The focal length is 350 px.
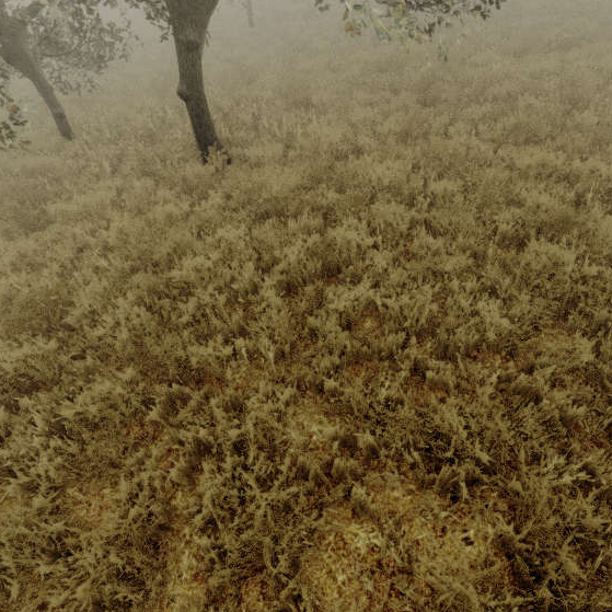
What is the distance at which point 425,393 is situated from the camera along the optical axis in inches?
128

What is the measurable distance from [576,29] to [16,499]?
1751cm

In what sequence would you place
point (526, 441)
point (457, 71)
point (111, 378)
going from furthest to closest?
point (457, 71) → point (111, 378) → point (526, 441)

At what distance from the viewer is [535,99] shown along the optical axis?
7.01m

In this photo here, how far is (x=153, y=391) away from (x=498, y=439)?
2987 mm

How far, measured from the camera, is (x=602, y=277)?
11.8 feet

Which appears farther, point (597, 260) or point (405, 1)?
point (405, 1)

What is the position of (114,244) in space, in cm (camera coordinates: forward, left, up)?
(496, 264, 85)

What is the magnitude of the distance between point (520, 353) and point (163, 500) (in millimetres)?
3386

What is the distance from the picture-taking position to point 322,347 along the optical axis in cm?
336

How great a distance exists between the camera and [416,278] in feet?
13.3

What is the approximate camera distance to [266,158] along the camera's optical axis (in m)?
6.69

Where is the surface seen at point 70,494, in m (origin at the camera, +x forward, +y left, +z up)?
(3.06, 2.00, -1.61)

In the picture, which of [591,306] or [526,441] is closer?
[526,441]

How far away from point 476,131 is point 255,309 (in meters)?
6.19

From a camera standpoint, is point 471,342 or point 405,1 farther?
point 405,1

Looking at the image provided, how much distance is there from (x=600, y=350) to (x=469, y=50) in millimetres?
11163

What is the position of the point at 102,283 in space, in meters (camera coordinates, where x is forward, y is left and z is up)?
(4.24, 2.40, 0.27)

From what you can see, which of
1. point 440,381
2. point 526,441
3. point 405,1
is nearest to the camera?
point 526,441

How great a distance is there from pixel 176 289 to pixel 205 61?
1305cm

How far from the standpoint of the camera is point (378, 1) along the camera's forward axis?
639cm

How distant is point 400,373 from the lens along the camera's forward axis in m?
3.10

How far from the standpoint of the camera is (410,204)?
5.51 metres
